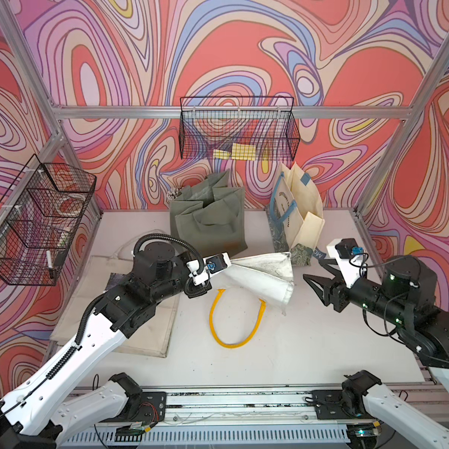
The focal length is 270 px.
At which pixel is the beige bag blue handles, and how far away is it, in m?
(295, 218), 0.921 m
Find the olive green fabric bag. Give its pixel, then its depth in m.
(207, 213), 0.843 m
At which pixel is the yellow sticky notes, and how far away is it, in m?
(243, 151), 0.936 m
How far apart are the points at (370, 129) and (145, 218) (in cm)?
96.8
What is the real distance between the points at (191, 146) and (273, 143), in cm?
31.0
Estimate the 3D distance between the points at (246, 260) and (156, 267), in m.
0.24
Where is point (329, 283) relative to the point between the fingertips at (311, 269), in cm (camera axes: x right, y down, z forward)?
0.7, 1.7, -8.7
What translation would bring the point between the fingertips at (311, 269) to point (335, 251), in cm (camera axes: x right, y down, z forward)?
0.9, -4.6, -10.8
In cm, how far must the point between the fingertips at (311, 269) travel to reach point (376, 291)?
14.5
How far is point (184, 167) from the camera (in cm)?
110.5
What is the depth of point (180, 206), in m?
0.86
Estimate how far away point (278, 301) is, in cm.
67.5
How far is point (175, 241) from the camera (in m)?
0.46
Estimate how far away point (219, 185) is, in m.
0.92
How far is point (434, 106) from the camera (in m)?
0.85
